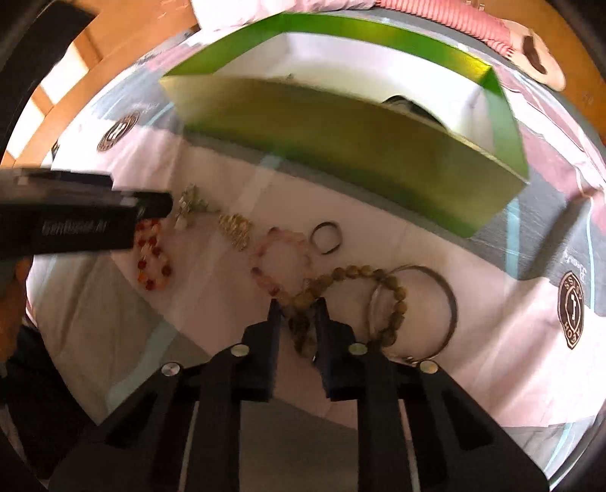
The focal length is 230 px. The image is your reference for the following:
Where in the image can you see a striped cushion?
[454, 19]

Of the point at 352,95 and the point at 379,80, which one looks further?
the point at 379,80

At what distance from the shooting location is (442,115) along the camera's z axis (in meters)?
0.18

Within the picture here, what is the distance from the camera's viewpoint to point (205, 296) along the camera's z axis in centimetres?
13.8

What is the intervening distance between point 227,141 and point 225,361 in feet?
0.59

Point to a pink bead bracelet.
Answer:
(276,260)

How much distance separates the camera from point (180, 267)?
0.15m

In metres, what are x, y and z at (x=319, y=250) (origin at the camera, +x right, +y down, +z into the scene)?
(0.013, 0.003, 0.143)

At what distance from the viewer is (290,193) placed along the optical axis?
16.0 cm

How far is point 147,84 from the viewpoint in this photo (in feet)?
0.93

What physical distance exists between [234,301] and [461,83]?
325mm

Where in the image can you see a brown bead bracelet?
[341,302]

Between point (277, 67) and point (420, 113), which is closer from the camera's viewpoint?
point (420, 113)

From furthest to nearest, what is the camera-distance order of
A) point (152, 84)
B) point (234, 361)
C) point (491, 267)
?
point (152, 84) > point (491, 267) > point (234, 361)

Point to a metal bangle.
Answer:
(435, 310)

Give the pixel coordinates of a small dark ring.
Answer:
(325,238)

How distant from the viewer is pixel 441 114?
18.6 cm

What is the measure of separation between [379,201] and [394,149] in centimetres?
4.6

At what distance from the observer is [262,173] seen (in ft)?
0.55

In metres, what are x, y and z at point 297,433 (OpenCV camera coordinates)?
(-0.001, 0.109, 0.103)

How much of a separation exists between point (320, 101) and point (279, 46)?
23.8cm

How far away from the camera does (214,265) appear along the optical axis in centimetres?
14.5
